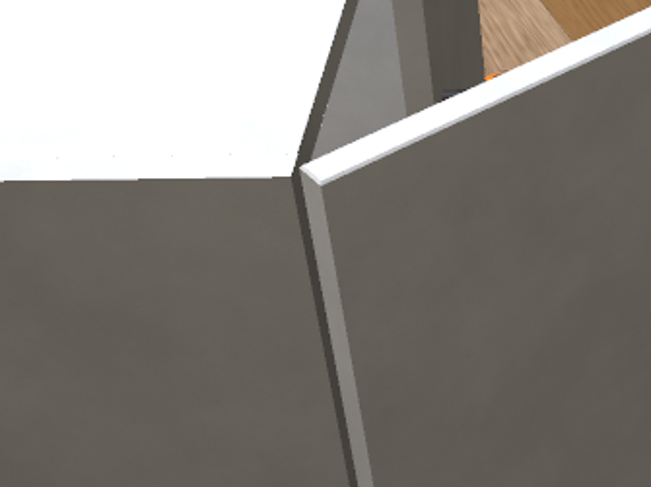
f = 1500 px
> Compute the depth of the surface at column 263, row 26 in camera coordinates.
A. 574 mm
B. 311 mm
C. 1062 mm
A
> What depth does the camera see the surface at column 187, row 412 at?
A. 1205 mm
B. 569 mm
B
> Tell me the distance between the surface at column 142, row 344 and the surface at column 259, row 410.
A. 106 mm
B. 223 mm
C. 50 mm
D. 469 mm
C
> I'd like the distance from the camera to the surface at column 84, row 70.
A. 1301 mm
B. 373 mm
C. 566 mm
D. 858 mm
C
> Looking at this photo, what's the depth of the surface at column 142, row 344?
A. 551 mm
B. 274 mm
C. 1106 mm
A
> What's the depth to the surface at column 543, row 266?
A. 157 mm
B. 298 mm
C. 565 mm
C
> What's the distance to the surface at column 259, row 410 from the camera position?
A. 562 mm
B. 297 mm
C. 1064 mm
A
